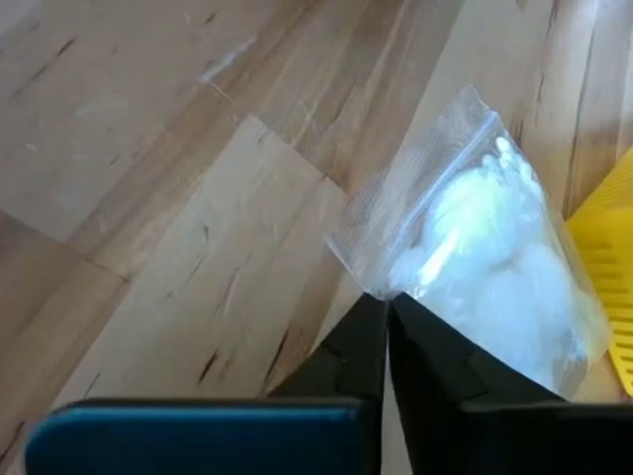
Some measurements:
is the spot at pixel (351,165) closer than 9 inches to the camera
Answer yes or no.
yes

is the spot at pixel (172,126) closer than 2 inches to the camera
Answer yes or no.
no

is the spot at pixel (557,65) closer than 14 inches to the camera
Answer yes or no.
yes

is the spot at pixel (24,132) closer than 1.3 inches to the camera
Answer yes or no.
no

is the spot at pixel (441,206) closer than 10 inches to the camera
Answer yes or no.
yes

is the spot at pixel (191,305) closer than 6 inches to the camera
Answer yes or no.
yes

